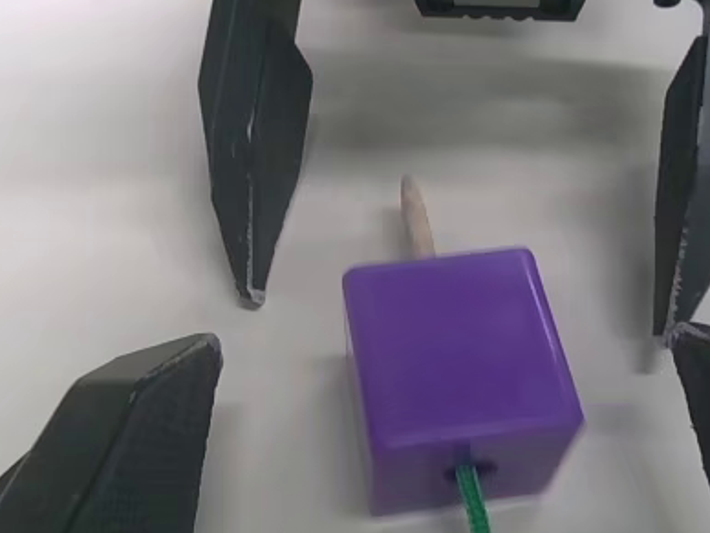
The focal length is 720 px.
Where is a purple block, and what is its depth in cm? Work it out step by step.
Position in the image: (462, 370)
Endpoints: (449, 256), (476, 463)
Size in the image = sqrt((476 - 449)^2 + (463 - 256)^2) = 209 px
True size ≈ 3.0 cm
Distance = focal length * true size / size in the image = 720 * 3.0 / 209 = 10.3 cm
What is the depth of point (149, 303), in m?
0.138
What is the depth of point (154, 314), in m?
0.136
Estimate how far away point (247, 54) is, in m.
0.135
